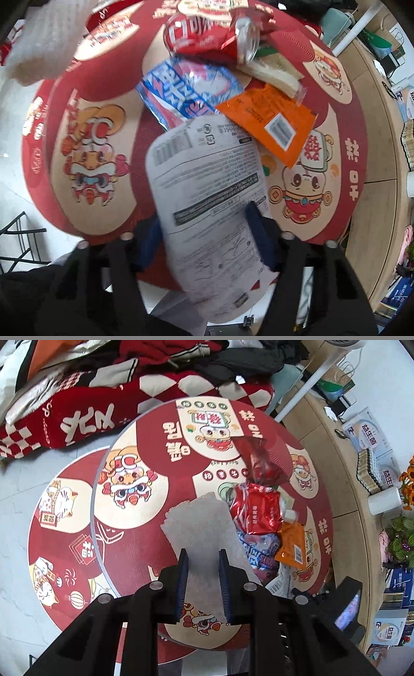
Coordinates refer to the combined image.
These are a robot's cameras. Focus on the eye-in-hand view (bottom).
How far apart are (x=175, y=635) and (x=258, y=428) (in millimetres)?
491

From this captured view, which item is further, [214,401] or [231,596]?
[214,401]

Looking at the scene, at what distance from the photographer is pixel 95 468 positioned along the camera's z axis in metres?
0.303

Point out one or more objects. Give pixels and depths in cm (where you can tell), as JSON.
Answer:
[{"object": "round red table", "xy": [136, 535], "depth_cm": 25.1}, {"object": "clear red wrapper", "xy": [262, 460]}, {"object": "white cup", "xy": [384, 500]}, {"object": "curved wooden counter", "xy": [340, 479], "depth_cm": 61.0}, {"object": "red snack bag", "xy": [255, 510], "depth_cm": 28.4}, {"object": "white foam sheet", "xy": [203, 527]}]

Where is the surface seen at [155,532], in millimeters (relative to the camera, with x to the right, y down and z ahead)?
(-81, 39, 262)

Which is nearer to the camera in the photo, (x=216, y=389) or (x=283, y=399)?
(x=216, y=389)

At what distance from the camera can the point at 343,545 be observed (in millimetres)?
633

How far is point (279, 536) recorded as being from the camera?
298 mm

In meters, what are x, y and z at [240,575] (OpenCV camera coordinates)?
(0.019, 0.038, 0.089)

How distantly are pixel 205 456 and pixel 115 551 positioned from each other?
238mm

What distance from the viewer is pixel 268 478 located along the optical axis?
0.323 m

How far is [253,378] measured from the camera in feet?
2.082

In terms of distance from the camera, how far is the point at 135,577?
0.234m

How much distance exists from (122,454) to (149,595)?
0.279 metres

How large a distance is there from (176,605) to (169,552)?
0.200 meters

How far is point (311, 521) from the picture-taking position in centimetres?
37.9

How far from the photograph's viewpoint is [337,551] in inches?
26.32

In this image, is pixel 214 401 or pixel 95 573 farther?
pixel 214 401
